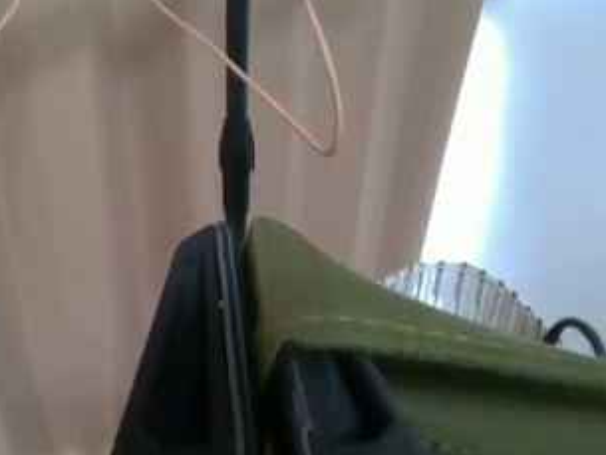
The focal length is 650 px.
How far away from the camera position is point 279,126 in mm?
1077

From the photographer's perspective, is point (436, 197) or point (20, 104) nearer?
point (20, 104)

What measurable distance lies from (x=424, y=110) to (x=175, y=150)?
551 mm

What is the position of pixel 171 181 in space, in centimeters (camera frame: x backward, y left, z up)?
(-97.9, 20.2, 7.1)

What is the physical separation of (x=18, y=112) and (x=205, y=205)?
0.35 meters

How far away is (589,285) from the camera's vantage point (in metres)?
1.30

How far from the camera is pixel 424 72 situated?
49.54 inches

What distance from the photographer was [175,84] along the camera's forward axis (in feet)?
2.98

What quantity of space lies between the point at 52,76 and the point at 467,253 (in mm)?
988

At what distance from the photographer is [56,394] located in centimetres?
101.5

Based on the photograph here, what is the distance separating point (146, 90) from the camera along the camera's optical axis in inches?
34.71

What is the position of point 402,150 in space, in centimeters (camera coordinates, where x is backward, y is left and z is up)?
(-132.8, -18.6, 15.0)

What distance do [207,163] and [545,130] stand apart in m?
0.64

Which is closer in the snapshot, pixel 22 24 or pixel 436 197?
pixel 22 24

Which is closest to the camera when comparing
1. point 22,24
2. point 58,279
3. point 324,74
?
point 22,24

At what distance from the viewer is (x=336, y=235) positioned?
1.31 meters

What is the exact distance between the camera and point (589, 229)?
1.27 metres

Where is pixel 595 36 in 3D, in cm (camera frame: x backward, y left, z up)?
(-117.1, -46.5, 30.7)

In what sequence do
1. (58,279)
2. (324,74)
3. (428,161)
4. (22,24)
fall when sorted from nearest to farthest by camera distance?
(22,24) < (58,279) < (324,74) < (428,161)

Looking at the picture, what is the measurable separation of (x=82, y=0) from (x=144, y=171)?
257mm

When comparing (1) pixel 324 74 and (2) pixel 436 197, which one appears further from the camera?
(2) pixel 436 197

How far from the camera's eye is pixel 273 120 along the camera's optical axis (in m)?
1.07

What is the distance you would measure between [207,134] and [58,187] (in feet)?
0.80
